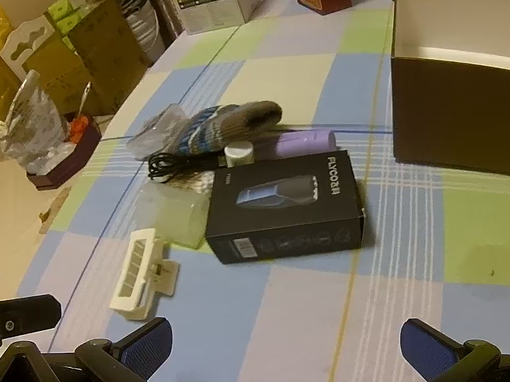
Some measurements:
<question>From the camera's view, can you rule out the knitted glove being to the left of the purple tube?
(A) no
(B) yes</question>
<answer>A</answer>
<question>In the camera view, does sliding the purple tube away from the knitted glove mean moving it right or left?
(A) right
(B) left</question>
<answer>A</answer>
